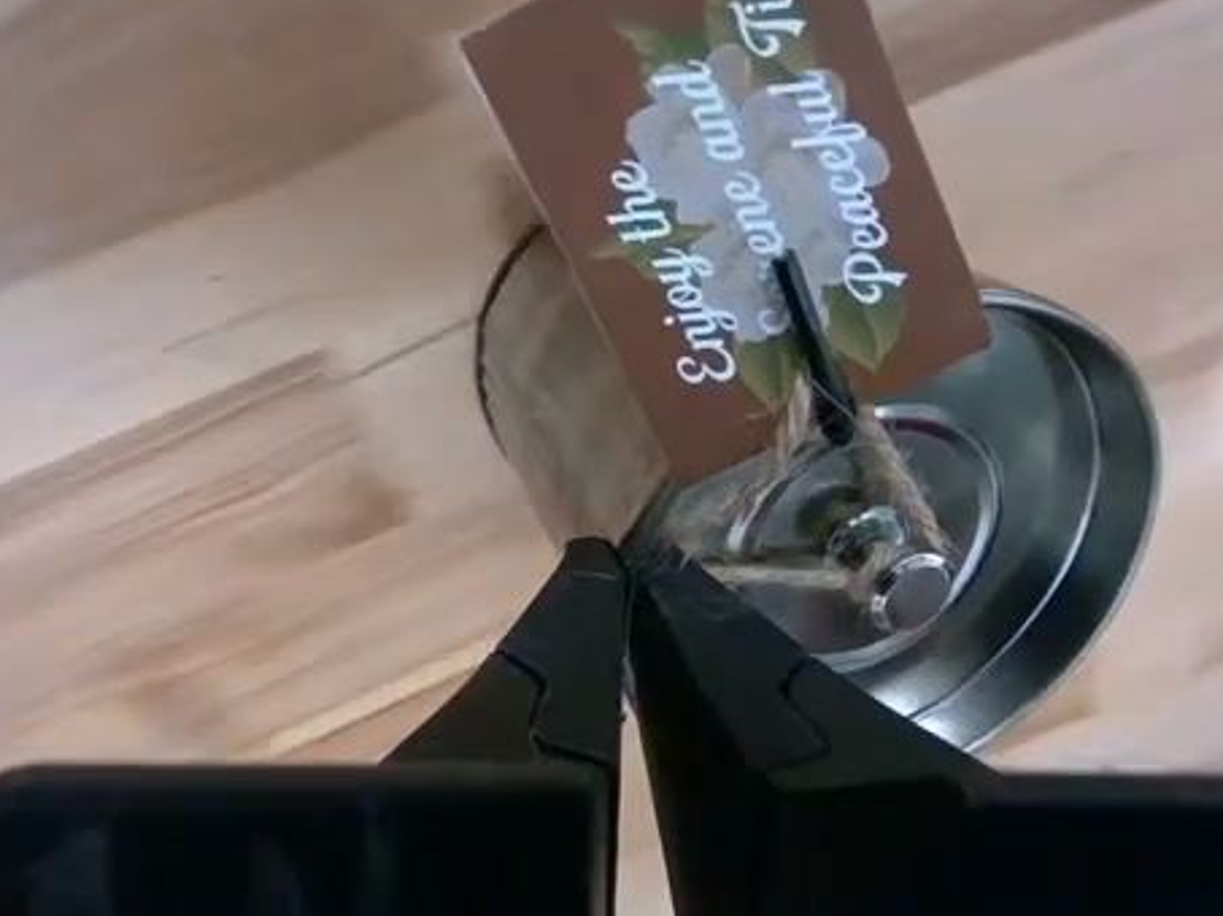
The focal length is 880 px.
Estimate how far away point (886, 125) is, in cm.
11.2
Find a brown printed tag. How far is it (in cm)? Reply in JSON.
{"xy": [695, 95], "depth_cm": 10.9}
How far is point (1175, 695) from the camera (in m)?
0.27
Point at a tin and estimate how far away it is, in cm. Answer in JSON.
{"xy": [1059, 549], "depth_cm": 17.5}
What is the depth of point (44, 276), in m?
0.15
